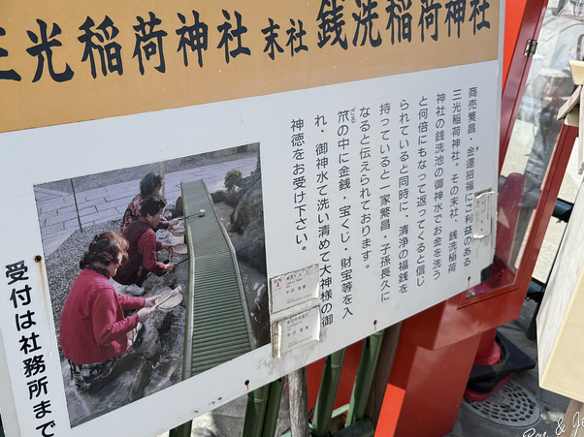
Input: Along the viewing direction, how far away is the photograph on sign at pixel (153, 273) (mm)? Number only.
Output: 992
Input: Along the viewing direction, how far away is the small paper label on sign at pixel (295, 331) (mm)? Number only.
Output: 1149
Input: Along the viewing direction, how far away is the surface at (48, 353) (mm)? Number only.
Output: 911
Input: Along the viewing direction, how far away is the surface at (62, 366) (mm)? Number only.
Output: 924
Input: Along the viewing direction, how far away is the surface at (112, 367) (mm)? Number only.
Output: 962
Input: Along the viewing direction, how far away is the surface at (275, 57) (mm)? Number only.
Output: 1091
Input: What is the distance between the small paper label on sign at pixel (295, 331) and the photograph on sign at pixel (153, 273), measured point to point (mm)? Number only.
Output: 294
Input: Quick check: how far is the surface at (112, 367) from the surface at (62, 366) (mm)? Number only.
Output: 72
